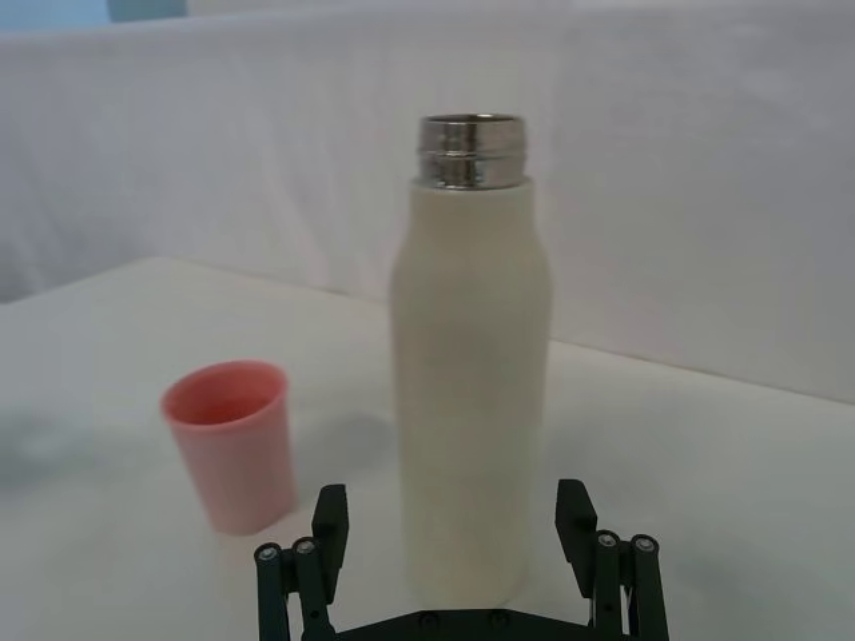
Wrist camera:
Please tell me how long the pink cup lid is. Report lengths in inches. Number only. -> 4.0
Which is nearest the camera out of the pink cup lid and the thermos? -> thermos
